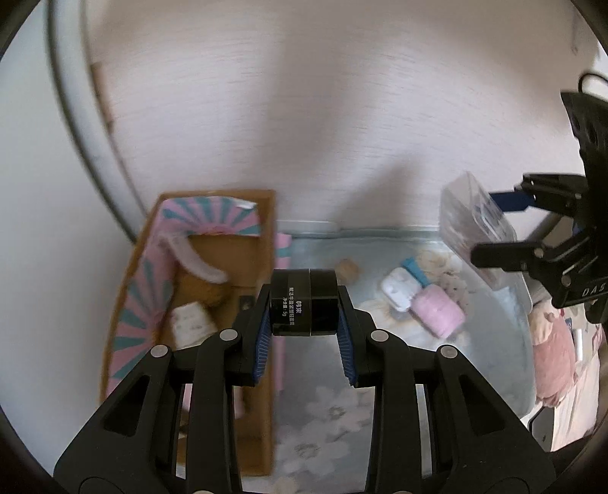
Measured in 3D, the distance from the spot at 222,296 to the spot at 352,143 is 26 centimetres.
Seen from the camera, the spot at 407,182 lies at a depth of 32 centimetres.
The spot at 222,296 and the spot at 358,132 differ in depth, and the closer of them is the spot at 358,132.
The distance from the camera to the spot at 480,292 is 34 centimetres.
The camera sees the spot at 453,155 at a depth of 28 centimetres.
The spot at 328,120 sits 25 centimetres from the camera.
